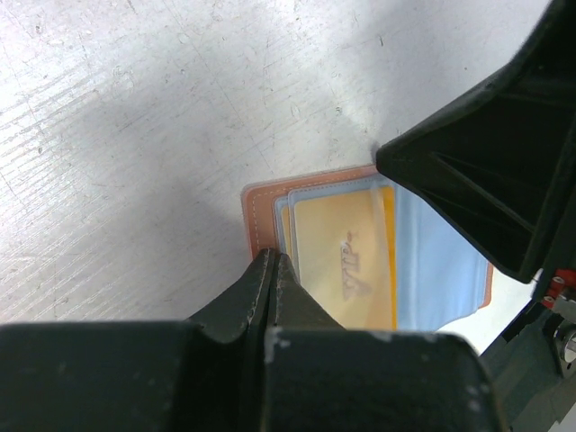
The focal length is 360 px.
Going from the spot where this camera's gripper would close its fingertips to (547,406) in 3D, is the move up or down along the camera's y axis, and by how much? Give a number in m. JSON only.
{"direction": "down", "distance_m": 0.148}

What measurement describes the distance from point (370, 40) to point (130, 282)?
14.3cm

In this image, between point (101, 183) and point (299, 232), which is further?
point (299, 232)

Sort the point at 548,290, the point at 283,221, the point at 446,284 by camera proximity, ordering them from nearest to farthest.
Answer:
the point at 548,290 < the point at 283,221 < the point at 446,284

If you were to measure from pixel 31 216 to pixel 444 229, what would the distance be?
0.625ft

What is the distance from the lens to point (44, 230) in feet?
0.381

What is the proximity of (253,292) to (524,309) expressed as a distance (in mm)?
261

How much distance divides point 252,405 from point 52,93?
0.109 metres

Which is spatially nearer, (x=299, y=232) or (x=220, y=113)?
(x=220, y=113)

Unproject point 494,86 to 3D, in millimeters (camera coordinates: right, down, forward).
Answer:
(53, -34, 90)

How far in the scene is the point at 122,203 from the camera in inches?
4.94

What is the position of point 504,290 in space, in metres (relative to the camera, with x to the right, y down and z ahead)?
(0.152, 0.049, 0.244)

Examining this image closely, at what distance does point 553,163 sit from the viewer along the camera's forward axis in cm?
9.8

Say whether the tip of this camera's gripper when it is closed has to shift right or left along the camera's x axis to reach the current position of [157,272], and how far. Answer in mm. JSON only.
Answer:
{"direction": "left", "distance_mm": 45}

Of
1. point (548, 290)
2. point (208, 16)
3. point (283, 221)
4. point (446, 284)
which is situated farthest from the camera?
point (446, 284)

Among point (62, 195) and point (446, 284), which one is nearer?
point (62, 195)

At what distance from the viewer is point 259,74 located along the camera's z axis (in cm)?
13.8

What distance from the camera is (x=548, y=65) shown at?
79 millimetres

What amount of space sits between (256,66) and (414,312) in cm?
15.6

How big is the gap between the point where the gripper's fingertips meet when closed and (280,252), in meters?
0.008

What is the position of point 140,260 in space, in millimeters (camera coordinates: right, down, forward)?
(-54, 15, 132)

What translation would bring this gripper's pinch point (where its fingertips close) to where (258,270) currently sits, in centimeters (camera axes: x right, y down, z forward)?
(-0.4, 0.0, -3.2)

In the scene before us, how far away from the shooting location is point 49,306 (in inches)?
4.78

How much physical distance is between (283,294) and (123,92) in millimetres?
86

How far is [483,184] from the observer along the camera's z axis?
0.386 ft

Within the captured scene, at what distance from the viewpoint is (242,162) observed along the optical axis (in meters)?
0.142

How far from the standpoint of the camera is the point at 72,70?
11.1cm
